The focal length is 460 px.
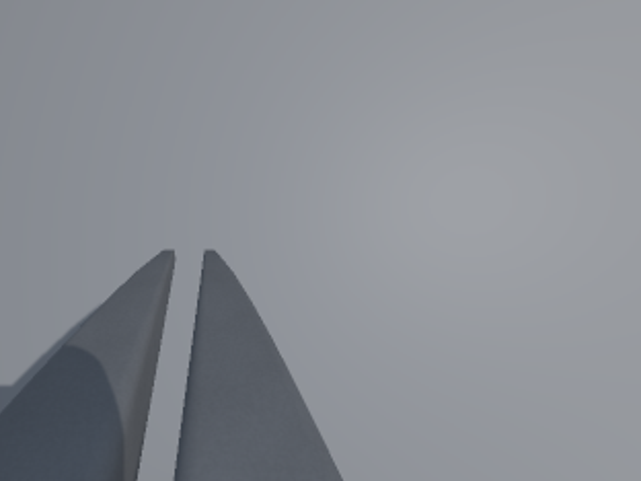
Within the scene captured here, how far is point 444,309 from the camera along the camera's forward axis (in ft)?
0.766

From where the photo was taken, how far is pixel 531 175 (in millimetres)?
248

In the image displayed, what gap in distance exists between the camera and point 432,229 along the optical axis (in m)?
0.237

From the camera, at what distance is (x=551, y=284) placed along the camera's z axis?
0.243 metres

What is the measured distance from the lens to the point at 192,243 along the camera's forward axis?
0.218m

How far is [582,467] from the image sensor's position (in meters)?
0.235

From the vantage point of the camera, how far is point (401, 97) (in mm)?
243
